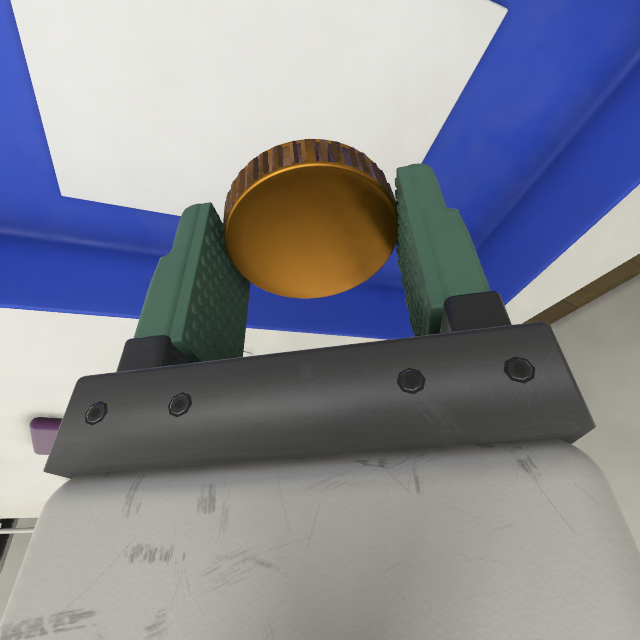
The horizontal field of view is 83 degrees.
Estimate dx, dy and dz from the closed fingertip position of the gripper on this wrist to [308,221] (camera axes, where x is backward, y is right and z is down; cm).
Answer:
(1.5, -0.1, 0.1)

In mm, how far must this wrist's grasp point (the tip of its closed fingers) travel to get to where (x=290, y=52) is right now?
196

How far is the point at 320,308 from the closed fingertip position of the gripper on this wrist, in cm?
27.7

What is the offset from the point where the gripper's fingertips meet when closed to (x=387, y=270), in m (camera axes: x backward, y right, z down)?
(-0.317, 0.085, -0.029)

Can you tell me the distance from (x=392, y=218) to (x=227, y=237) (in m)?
0.05

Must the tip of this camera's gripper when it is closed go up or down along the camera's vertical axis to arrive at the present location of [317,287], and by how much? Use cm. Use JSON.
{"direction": "down", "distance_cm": 1.9}

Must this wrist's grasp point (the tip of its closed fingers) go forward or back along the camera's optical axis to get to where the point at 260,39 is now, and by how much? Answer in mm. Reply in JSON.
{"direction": "forward", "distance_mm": 114}

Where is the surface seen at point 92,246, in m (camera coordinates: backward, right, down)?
(-0.357, -0.224, -0.072)

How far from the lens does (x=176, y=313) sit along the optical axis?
9.2 centimetres

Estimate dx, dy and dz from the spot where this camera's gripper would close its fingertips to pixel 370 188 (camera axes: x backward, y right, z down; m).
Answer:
(0.022, 0.017, -0.006)

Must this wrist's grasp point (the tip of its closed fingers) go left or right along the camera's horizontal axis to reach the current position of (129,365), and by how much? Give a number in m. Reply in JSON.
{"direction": "left", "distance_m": 0.041}

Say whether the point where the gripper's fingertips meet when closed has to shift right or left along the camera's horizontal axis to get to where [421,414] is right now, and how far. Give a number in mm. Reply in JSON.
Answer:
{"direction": "right", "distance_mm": 19}

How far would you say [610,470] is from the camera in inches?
66.00

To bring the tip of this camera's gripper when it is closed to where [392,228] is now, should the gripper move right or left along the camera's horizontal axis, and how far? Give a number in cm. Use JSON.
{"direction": "right", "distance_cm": 2.6}

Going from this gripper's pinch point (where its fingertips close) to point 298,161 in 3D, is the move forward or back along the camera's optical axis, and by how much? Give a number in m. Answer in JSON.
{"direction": "back", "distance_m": 0.029}

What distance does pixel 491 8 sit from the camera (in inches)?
9.58

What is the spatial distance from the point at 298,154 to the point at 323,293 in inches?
2.14

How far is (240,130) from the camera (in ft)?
0.94

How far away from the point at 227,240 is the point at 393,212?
53mm

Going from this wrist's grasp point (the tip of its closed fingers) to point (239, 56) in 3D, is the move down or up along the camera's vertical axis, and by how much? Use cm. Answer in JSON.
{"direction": "up", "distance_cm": 14.8}
